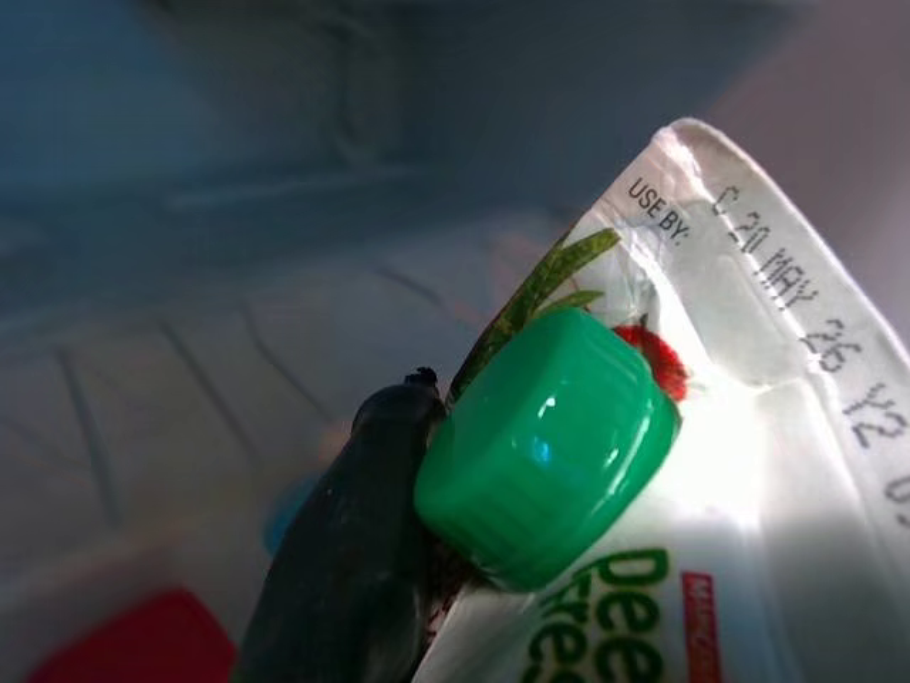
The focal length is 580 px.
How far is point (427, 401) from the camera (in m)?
0.073
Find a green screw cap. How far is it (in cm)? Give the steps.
Pixel: (563, 427)
Endpoints: (461, 552), (629, 347)
Size in the image = sqrt((629 - 461)**2 + (552 - 347)**2) = 265 px
Physical size ~ 2.8 cm
Depth = focal length * physical size / size in the image = 580 * 2.8 / 265 = 6.1 cm
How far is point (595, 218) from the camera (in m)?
0.068
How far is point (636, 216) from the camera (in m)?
0.067
